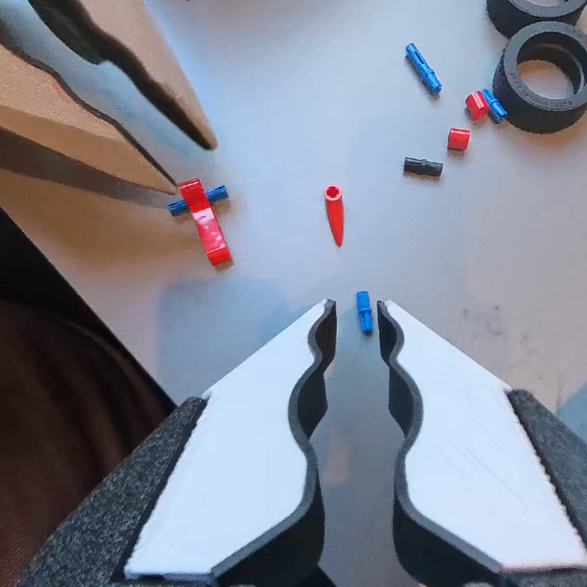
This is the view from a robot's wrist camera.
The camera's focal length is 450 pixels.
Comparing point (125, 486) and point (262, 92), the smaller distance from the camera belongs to point (125, 486).
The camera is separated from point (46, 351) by 24.8cm.
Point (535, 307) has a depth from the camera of 16.9cm.
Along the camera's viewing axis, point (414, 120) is 20.0cm out.
